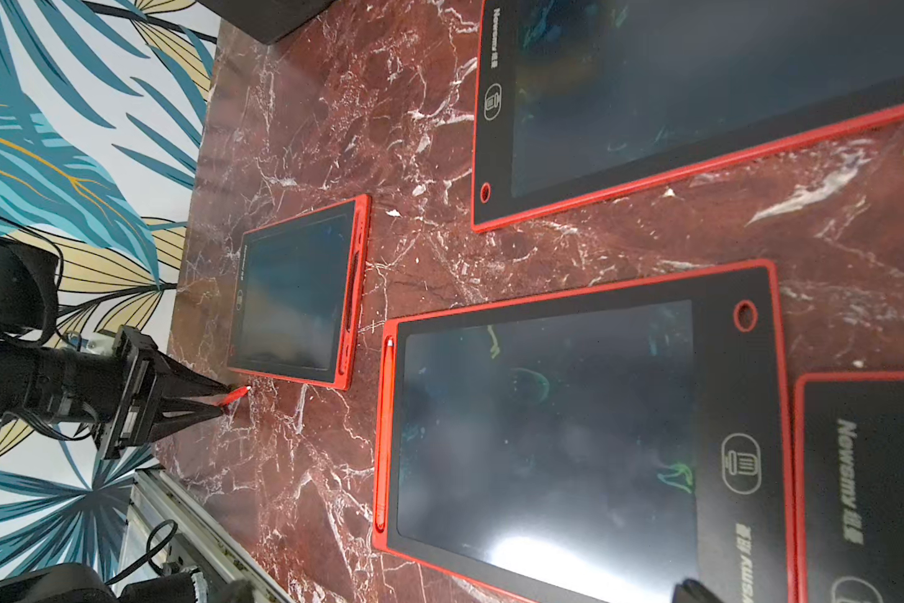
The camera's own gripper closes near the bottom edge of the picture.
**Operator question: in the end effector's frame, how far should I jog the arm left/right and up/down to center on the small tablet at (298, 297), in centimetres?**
Aligning the claw with the small tablet at (298, 297) in the gripper's own frame takes 14.9 centimetres to the left and 3.1 centimetres down.

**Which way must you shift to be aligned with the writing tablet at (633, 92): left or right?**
Right, judging by the image.

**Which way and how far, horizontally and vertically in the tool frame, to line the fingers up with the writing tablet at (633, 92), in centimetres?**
It's 8.1 centimetres to the right and 10.6 centimetres up in the gripper's frame.

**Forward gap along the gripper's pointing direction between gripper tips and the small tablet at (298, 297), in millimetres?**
299 millimetres.

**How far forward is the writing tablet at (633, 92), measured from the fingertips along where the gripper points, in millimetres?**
It's 169 millimetres.

